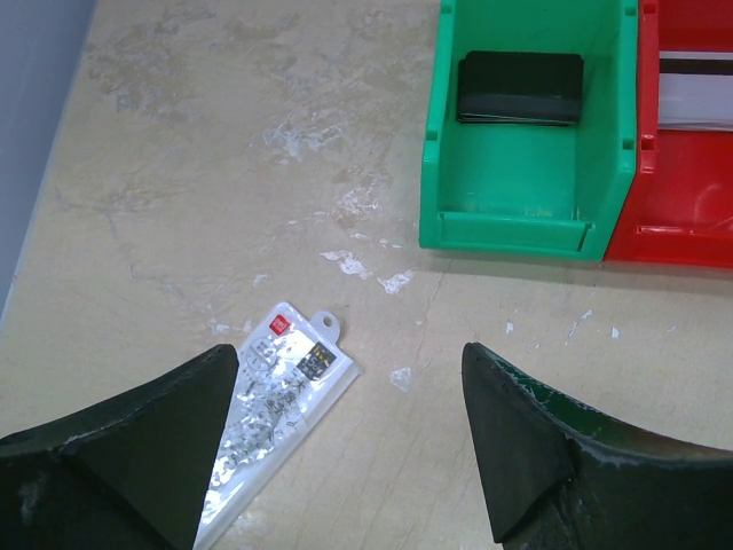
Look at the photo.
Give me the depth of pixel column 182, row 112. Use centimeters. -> 39.0 cm
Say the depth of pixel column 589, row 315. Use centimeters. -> 31.1 cm
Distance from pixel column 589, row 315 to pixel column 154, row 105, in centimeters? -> 40.1 cm
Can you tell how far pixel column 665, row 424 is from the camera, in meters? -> 0.291 m
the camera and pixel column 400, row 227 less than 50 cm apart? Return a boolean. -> true
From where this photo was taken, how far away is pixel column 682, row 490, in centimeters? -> 4.7 cm
